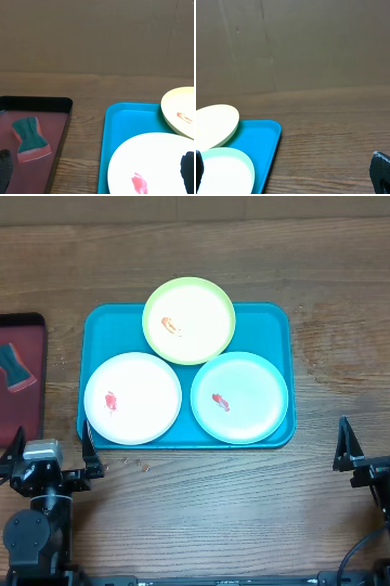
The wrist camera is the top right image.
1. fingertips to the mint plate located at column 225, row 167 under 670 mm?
yes
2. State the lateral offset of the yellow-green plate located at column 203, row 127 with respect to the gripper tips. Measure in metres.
left by 0.226
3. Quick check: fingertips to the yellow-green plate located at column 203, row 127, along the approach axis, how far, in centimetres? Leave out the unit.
32.2
